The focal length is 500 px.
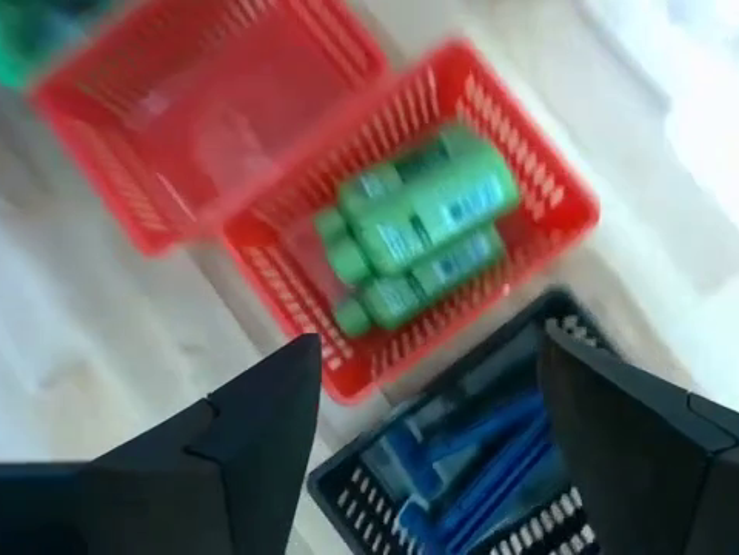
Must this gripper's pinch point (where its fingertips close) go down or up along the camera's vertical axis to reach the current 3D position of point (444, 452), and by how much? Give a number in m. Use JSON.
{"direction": "down", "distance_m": 0.075}

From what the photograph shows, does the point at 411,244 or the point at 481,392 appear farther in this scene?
the point at 481,392

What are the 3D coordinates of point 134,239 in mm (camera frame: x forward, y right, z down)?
(247, -113, -18)

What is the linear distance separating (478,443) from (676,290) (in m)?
0.141

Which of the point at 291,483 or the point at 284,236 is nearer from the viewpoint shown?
the point at 291,483

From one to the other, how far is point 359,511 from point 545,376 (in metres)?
0.175

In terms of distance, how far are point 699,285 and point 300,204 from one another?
0.229 metres

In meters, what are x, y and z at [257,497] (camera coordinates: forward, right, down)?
(0.072, -0.016, 0.031)

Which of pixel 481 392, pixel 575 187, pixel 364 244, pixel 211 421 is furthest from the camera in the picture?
pixel 481 392

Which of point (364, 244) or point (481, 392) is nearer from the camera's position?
point (364, 244)

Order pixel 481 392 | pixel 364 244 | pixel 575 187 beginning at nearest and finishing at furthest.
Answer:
pixel 575 187
pixel 364 244
pixel 481 392

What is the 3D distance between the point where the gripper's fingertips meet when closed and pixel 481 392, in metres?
0.185

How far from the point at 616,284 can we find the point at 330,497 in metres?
0.192

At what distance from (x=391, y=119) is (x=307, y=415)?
0.197 metres

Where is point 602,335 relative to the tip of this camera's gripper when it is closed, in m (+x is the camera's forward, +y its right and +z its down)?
(0.119, 0.093, 0.009)

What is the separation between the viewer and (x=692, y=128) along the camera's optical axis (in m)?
0.277

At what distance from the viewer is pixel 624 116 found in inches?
11.07

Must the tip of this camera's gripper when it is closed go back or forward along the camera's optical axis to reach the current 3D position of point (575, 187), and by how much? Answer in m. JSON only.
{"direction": "forward", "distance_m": 0.120}

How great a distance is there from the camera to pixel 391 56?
0.298 metres

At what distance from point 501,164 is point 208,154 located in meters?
0.173

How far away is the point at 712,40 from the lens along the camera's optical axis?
277 mm

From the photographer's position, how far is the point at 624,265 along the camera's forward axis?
278 millimetres

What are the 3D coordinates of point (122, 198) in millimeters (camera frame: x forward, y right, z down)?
(260, -125, -40)

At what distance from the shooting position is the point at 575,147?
284 mm

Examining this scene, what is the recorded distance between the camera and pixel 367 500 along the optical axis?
265 mm

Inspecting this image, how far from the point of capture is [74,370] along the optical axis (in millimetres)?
309

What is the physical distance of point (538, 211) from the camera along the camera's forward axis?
0.271 meters
